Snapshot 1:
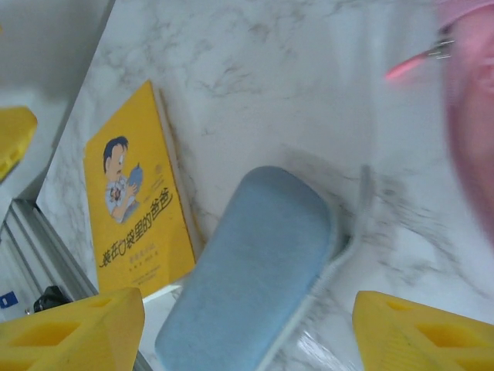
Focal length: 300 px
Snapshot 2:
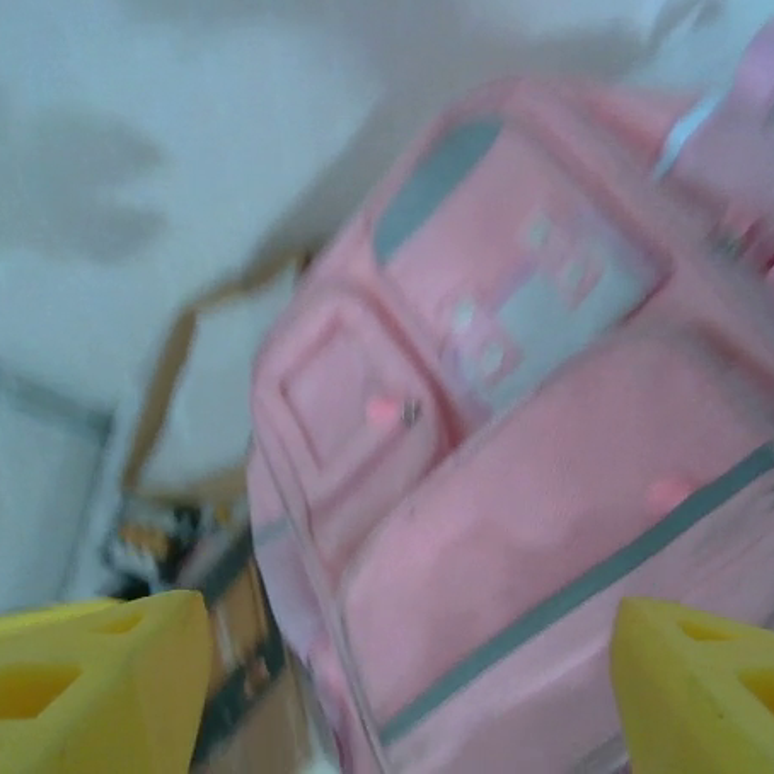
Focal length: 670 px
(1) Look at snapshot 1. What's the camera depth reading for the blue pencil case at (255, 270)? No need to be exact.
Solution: About 19 centimeters
